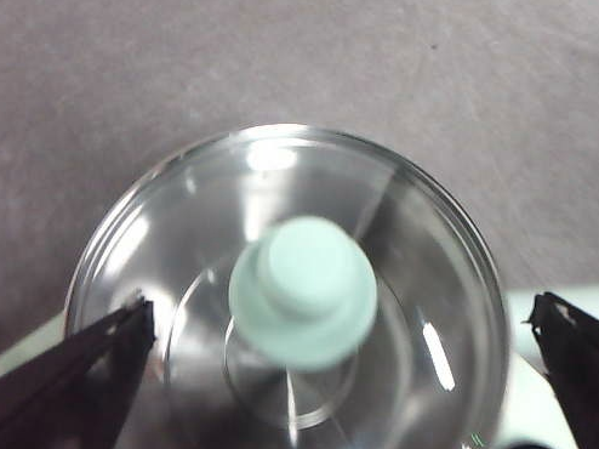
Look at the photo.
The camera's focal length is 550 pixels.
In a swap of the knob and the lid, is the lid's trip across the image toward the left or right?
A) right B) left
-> B
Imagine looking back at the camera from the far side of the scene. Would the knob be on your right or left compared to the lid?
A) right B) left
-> A
